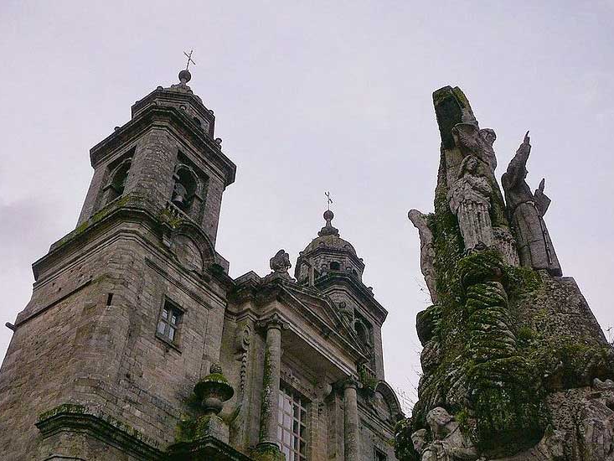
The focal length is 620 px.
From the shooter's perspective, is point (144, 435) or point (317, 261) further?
point (317, 261)

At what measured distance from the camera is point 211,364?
46.3 ft

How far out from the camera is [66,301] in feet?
44.0

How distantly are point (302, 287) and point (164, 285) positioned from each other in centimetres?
493

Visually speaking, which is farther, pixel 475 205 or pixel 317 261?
pixel 317 261

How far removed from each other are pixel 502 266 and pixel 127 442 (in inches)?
331

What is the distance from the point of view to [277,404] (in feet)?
48.5

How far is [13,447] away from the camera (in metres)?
11.2

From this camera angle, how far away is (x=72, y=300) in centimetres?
1327

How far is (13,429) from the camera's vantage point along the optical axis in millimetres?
11530

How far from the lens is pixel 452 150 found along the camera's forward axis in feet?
21.1

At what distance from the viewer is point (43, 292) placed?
1443 centimetres

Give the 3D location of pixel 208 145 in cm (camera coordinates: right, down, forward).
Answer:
(-294, -255, 1870)

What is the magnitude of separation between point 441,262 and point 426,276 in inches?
10.0

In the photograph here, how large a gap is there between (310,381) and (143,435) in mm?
7051

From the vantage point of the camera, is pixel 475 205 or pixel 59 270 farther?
pixel 59 270

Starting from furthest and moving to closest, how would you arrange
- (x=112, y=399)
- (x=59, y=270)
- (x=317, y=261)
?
(x=317, y=261) > (x=59, y=270) > (x=112, y=399)

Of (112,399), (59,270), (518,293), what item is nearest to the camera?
(518,293)

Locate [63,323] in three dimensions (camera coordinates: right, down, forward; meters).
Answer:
(-5.05, 1.93, 12.88)

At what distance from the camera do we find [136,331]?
12511 millimetres

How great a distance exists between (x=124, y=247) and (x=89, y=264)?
1040 millimetres

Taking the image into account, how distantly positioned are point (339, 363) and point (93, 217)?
310 inches

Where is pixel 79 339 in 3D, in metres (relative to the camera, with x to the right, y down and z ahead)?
(-4.37, 2.08, 11.93)
